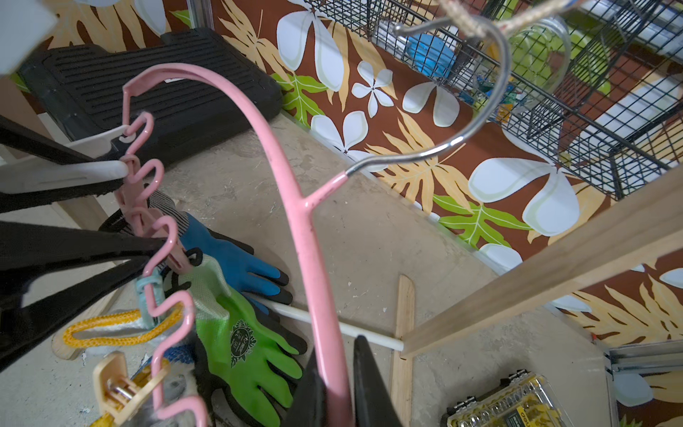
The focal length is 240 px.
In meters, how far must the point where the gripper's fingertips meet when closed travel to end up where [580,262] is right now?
0.157

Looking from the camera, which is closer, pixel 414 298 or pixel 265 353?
pixel 265 353

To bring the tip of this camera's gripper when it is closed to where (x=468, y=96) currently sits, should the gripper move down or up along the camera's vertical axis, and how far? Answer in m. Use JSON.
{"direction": "up", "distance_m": 0.175}

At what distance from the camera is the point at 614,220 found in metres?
0.135

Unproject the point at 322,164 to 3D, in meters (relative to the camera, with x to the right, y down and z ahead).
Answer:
(-0.039, -0.103, 0.550)

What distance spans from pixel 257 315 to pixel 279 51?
1.758ft

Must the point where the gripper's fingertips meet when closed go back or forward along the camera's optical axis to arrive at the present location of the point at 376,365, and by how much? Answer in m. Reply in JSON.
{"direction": "back", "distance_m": 0.019}

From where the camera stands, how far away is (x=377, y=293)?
0.421 metres

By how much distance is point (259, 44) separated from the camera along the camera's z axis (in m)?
0.575

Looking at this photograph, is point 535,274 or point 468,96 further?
point 468,96

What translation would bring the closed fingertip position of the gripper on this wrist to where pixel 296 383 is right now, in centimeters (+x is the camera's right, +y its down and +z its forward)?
(-5.6, 15.1, 20.8)

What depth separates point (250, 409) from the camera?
26.3 cm

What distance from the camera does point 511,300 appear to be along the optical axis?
0.189m

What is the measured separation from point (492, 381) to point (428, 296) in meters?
0.152

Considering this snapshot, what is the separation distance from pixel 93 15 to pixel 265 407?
70.7 cm

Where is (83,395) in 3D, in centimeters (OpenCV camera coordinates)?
(-28.7, 19.0, 26.7)

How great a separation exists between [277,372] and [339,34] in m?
0.533

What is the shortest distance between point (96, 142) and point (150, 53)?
449mm

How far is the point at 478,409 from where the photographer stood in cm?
33.4

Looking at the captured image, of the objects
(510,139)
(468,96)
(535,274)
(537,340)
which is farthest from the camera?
(537,340)

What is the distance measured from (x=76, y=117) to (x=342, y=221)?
447 mm

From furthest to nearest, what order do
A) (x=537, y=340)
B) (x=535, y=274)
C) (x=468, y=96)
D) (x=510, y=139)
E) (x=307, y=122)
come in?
1. (x=307, y=122)
2. (x=537, y=340)
3. (x=510, y=139)
4. (x=468, y=96)
5. (x=535, y=274)

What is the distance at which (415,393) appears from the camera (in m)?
0.354

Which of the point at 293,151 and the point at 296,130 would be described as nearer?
the point at 293,151

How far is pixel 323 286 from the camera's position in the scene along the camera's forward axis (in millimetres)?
83

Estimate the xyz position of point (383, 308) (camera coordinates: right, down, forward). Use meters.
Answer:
(0.075, 0.152, 0.408)

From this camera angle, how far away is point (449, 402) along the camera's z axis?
358mm
